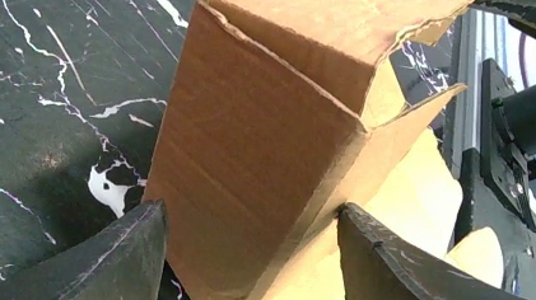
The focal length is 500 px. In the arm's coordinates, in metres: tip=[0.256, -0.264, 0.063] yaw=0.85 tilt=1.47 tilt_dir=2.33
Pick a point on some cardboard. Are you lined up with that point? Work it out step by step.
Cardboard: at (288, 121)
Going straight down, the gripper lands at: (248, 214)
Offset right in the picture ≈ -0.019 m (measured parallel to the ground, though from here the point appears right of the landing spot)
Offset up in the picture ≈ 0.005 m
Picture right, in the arm's axes = (cos(yaw), sin(yaw)) = (cos(0.85), sin(0.85)) = (0.660, 0.751)
Picture up, in the arm's axes = (-sin(yaw), cos(yaw)) = (-0.751, 0.660)
Move = offset right × picture right + offset up × picture up = -0.019 × (0.660, 0.751) + 0.005 × (-0.751, 0.660) = (-0.016, -0.011) m
New position = tip + move = (0.256, -0.264) + (-0.016, -0.011) = (0.240, -0.275) m
Distance to move = √((-0.016)² + (-0.011)²) = 0.019 m
Lined up (within 0.02 m)? 0.019 < 0.02, so yes
